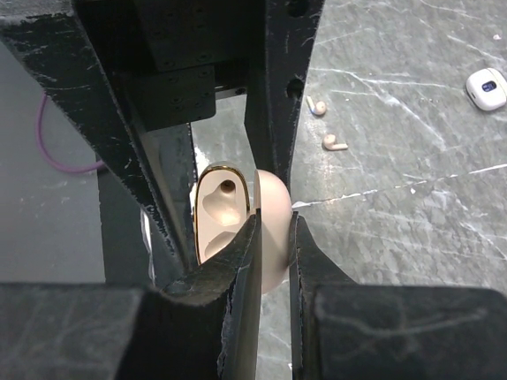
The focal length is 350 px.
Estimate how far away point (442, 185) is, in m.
0.43
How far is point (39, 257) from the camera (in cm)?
39.9
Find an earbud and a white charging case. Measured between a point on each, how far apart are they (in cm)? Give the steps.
Earbud: pixel (329, 143), depth ~ 42.8 cm
White charging case: pixel (488, 87), depth ~ 43.3 cm
Gap across the image ~ 21.3 cm
Depth gap = 43.3 - 42.8 = 0.5 cm
Total distance = sqrt(gap across the image**2 + depth gap**2) = sqrt(21.3**2 + 0.5**2) = 21.3 cm
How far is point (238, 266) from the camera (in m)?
0.09
